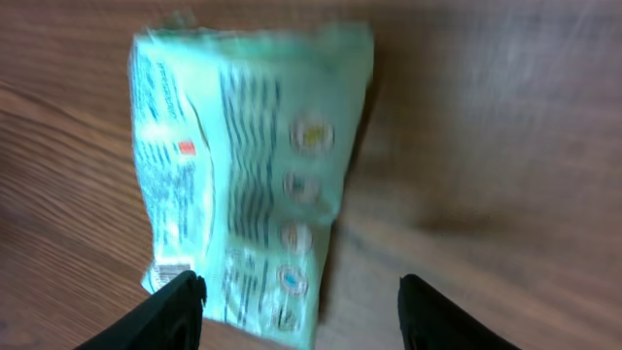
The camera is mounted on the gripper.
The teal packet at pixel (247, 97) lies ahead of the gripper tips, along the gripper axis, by 0.02m.
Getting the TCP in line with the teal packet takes 0.02m to the left and 0.05m up.
